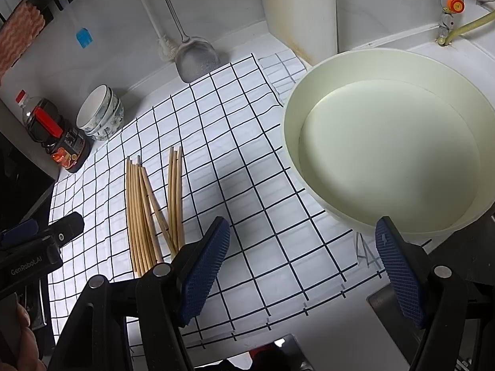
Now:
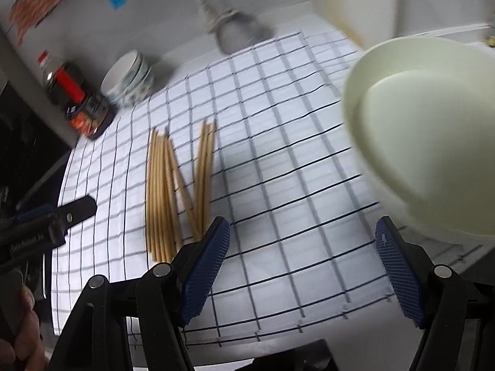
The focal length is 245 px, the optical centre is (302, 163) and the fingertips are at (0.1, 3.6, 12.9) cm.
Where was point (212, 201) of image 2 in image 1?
[183, 221]
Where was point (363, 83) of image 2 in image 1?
[307, 102]
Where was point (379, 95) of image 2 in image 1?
[323, 112]
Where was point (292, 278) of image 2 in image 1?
[256, 283]
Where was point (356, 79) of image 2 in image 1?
[298, 100]
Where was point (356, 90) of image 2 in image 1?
[299, 111]
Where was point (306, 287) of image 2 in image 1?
[269, 289]
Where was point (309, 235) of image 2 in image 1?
[266, 244]
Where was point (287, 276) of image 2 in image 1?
[253, 281]
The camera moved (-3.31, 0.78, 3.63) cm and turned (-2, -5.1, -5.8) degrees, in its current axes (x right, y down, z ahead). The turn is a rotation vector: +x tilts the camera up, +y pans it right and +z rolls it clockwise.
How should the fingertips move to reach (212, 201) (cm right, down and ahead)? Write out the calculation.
In image 1: (183, 221)
Lens distortion: too large to triangulate
Depth by eye ≈ 30.0 cm
Right of the camera ≈ -11.7 cm
Down from the camera ≈ 4.9 cm
From the fingertips = (right, down, depth) − fingertips = (-11.7, 4.9, 30.0) − (0.1, 3.6, 12.9) = (-11.8, 1.3, 17.1) cm
Would the fingertips close on that exact spot? no
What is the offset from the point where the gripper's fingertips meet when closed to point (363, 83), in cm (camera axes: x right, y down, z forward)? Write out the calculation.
In image 1: (307, 102)
Lens distortion: too large to triangulate
Depth by eye ≈ 30.6 cm
Right of the camera ≈ 8.1 cm
Down from the camera ≈ -10.6 cm
From the fingertips = (right, down, depth) − fingertips = (8.1, -10.6, 30.6) − (0.1, 3.6, 12.9) = (8.0, -14.2, 17.7) cm
Would the fingertips close on that exact spot? no
